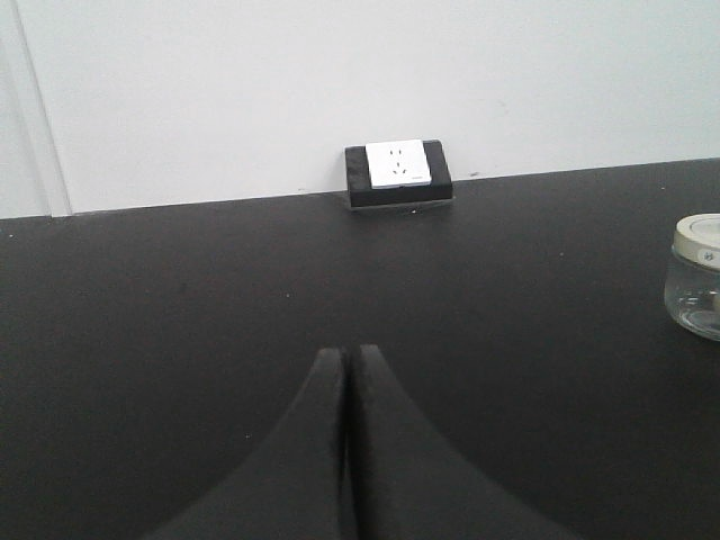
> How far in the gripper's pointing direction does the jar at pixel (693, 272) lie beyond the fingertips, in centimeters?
~26.9cm.
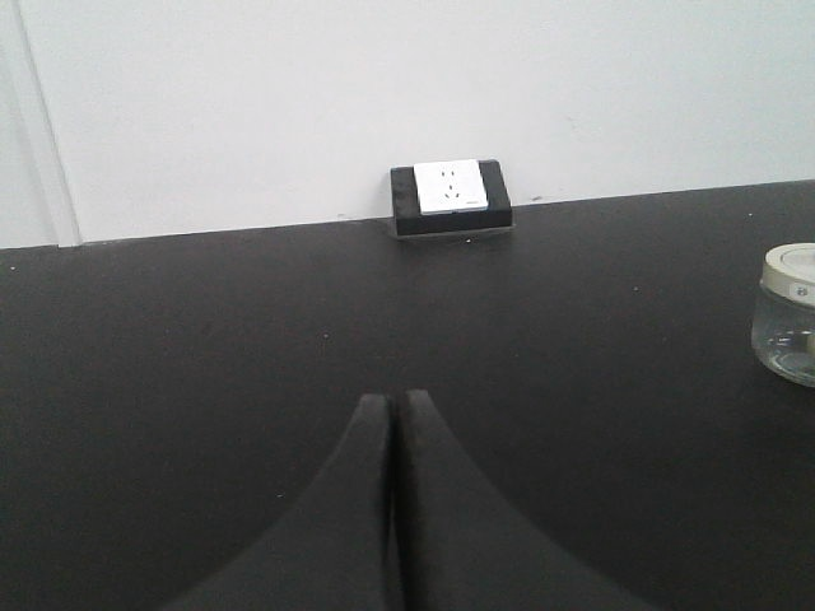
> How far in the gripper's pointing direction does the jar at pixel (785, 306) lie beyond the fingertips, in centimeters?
~26.8cm.
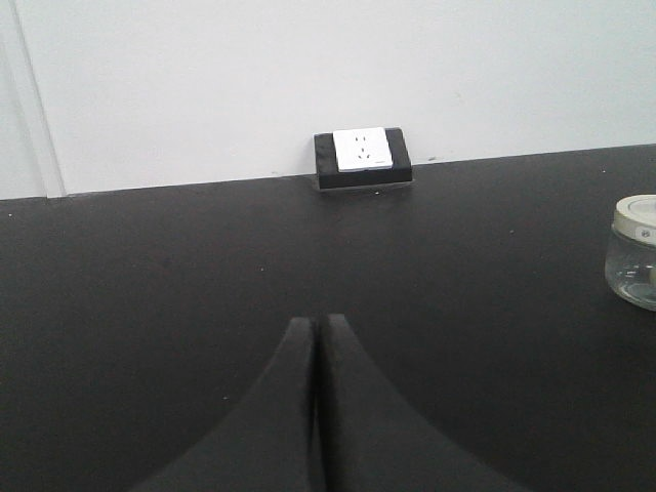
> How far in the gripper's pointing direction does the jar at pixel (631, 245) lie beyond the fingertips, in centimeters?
~26.9cm.
